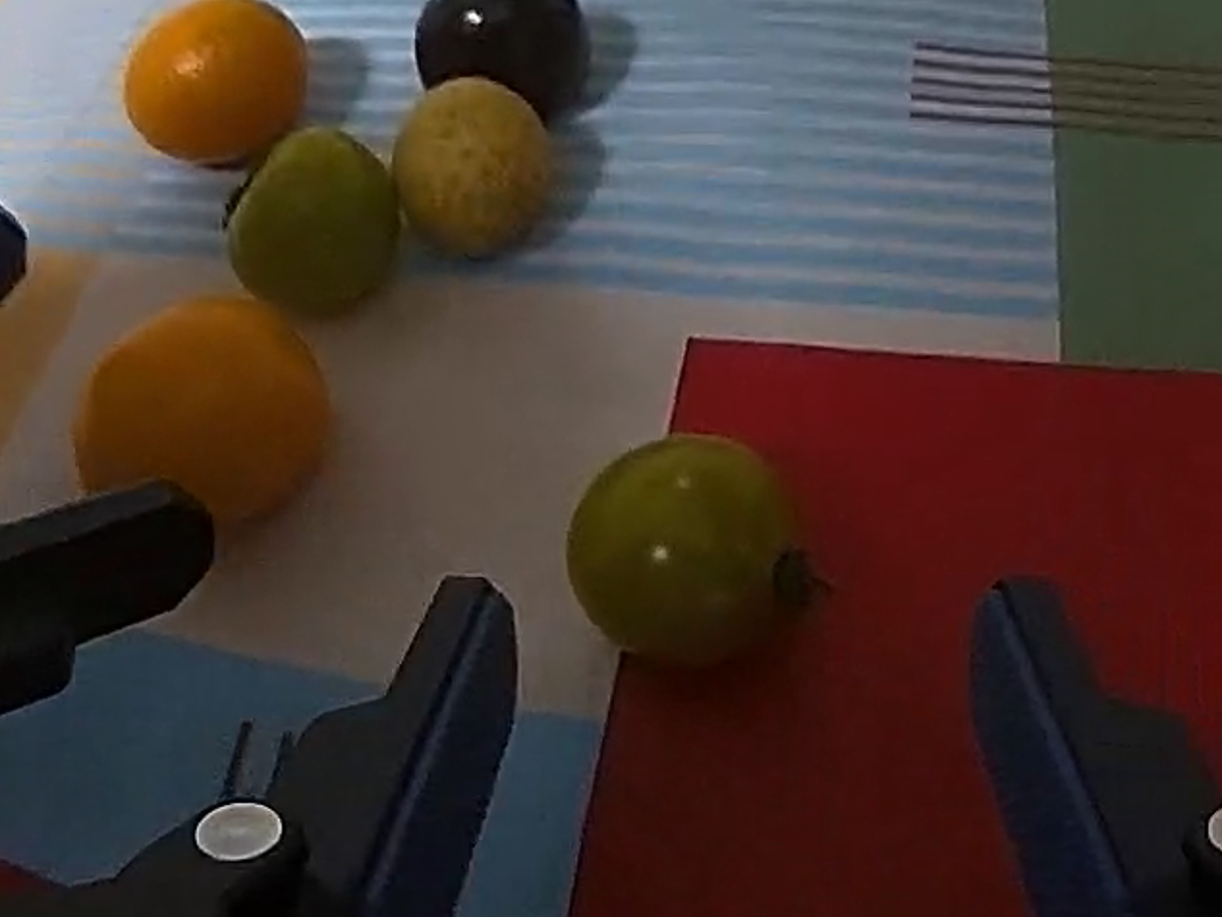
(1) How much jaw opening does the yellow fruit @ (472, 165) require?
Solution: About 26 millimeters
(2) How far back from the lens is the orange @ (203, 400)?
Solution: About 143 millimeters
